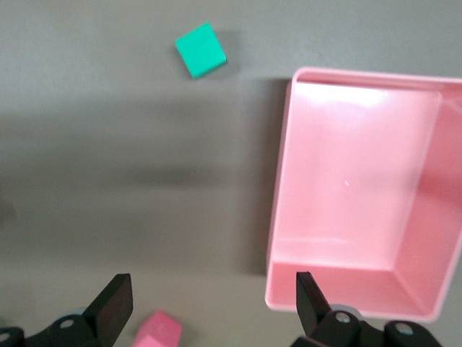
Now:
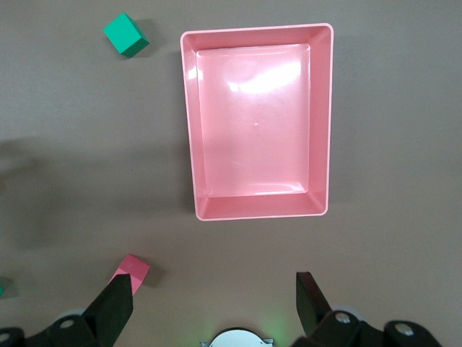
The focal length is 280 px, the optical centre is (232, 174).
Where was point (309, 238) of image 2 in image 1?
[380, 318]
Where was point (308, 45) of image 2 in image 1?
[439, 95]
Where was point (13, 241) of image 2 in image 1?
[18, 280]
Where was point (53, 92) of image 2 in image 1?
[89, 110]
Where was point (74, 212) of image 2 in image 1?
[99, 256]
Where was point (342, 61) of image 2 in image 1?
out of view
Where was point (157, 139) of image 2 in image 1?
[218, 185]
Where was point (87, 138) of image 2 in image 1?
[127, 172]
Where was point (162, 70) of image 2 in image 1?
[240, 100]
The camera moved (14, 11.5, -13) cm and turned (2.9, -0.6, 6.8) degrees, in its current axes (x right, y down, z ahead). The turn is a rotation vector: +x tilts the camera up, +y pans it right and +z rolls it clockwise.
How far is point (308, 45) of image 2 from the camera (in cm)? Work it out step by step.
In image 1: (439, 95)
Lens distortion: small
Without the rotation = (439, 95) rotated by (-2.9, 0.6, -6.8) degrees = (430, 86)
Shift in x = 430 - 308 = 122 px
Pixels from centre = 430 - 232 = 198 px
Depth = (focal length · move right - pixels from centre · move ahead) / shift = (280 · 14 - 198 · (-13)) / 122 = (3920 - (-2574)) / 122 = 6494 / 122 = 53.2 cm
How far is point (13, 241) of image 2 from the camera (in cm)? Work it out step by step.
In image 1: (18, 280)
Lens distortion: small
Without the rotation = (18, 280) rotated by (-2.9, 0.6, -6.8) degrees = (33, 321)
Shift in y = 321 - 241 = 80 px
Pixels from centre = 321 - 174 = 147 px
Depth = (focal length · move down - pixels from centre · move ahead) / shift = (280 · 11.5 - 147 · (-13)) / 80 = (3220 - (-1911)) / 80 = 5131 / 80 = 64.1 cm
